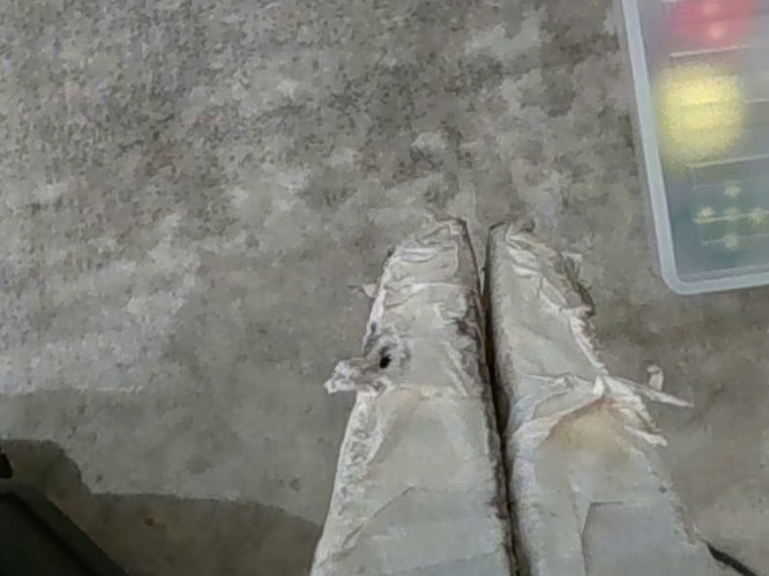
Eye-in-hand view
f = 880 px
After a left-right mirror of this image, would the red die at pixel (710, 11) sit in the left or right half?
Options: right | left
left
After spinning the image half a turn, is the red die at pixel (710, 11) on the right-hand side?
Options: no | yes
no
